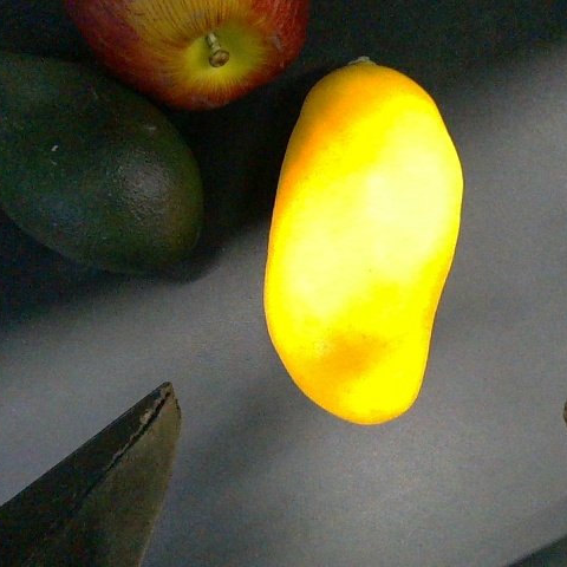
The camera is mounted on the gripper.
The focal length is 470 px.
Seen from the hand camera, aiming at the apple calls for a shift up.
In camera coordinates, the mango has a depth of 14 centimetres.
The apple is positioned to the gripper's left.
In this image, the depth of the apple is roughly 14 centimetres.
